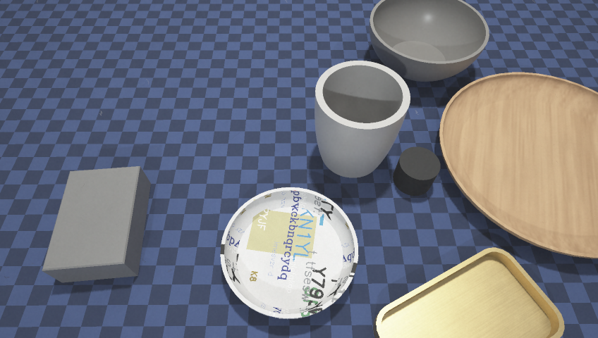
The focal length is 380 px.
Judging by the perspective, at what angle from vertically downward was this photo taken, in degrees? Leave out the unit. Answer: 33
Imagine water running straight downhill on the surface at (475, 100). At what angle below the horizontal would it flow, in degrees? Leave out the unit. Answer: 25
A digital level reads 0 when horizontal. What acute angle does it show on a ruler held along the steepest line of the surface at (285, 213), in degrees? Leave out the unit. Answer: 0
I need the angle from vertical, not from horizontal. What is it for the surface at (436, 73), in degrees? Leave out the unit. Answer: 16
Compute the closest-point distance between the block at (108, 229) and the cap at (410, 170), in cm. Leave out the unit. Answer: 16.9
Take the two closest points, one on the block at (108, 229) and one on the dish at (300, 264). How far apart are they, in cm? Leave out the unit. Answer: 5.2
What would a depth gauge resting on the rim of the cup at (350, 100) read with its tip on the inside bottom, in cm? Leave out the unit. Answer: 5.4
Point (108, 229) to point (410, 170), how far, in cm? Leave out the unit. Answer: 18.8
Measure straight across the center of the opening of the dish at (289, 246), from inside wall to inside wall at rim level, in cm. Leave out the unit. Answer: 7.6
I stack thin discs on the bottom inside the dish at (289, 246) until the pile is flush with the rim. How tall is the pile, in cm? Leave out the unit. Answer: 1.3
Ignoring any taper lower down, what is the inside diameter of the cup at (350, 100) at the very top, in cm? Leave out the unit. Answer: 4.8
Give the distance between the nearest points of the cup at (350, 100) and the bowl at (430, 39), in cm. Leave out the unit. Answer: 4.3
